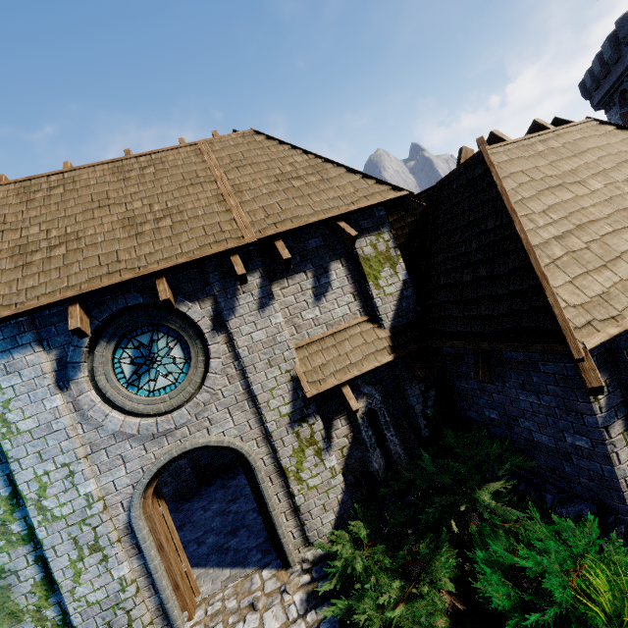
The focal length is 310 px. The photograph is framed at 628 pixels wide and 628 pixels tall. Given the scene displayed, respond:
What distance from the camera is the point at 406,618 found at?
4.07 m

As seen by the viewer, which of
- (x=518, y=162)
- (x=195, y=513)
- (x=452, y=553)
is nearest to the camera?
(x=452, y=553)

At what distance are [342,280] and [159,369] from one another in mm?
3969

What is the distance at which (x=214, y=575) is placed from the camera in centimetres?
636

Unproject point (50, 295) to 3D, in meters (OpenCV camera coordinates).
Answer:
(-4.16, -0.29, 4.96)

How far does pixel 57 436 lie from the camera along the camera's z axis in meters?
5.06

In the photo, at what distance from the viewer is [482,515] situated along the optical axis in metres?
5.05

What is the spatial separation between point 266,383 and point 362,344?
2.06 meters

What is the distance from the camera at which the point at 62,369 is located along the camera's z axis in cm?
523

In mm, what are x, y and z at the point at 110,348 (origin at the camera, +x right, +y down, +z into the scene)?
(-3592, 614, 5539)

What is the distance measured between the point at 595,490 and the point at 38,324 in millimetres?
8997

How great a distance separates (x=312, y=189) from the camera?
6.54 m

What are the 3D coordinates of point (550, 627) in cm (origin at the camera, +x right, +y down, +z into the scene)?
(272, 360, 361)

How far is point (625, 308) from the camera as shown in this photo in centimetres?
388

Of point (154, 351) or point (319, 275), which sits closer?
point (154, 351)

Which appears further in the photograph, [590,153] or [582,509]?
[590,153]

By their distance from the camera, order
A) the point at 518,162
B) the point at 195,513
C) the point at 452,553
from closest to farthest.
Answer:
the point at 452,553 < the point at 518,162 < the point at 195,513

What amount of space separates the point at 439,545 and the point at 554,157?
275 inches

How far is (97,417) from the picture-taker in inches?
208

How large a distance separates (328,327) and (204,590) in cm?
562

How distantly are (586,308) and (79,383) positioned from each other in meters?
7.50

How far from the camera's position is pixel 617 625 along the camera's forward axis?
3357 mm

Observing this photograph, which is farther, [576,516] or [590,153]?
[590,153]
